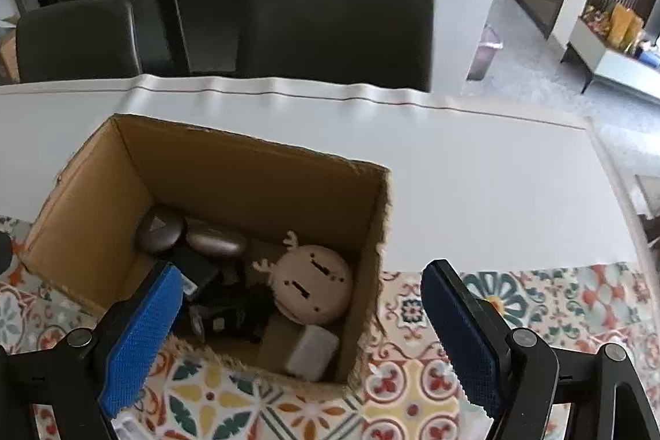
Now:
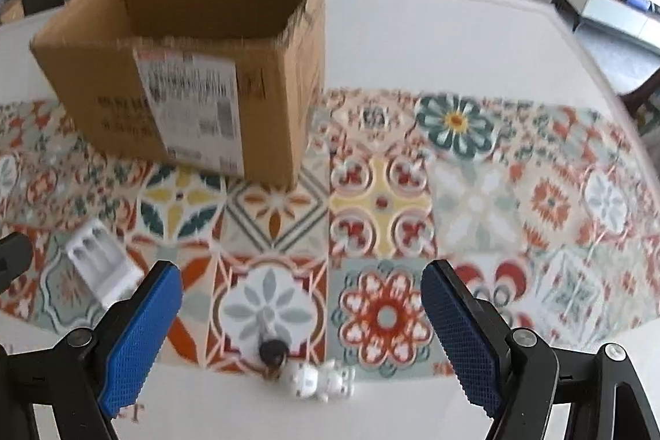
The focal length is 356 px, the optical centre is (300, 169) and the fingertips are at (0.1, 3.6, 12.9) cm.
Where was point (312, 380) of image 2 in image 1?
out of view
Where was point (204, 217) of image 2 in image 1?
[239, 422]
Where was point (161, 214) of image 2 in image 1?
[193, 413]
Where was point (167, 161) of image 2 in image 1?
[192, 356]
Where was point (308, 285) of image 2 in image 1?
out of view
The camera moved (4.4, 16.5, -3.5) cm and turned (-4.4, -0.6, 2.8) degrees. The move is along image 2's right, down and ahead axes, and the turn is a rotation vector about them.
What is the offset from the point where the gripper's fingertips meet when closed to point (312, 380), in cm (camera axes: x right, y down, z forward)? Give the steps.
Same point in image 1: out of view, so can't triangulate
Depth ≈ 20.8 cm
Right of the camera ≈ 0.8 cm
Down from the camera ≈ 14.1 cm
Offset = (right, down, depth) - fingertips = (0.8, 14.1, 20.8) - (0.1, 3.6, 12.9) = (0.7, 10.5, 7.9) cm
Would the fingertips close on that exact spot? no
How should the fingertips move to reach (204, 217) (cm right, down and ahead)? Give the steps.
Same point in image 1: (239, 422)
Lens distortion: too large to triangulate
Depth ≈ 30.7 cm
Right of the camera ≈ -8.6 cm
Down from the camera ≈ 4.2 cm
Offset = (right, down, depth) - fingertips = (-8.6, 4.2, 30.7) - (0.1, 3.6, 12.9) = (-8.7, 0.6, 17.8) cm
Would the fingertips close on that exact spot? no
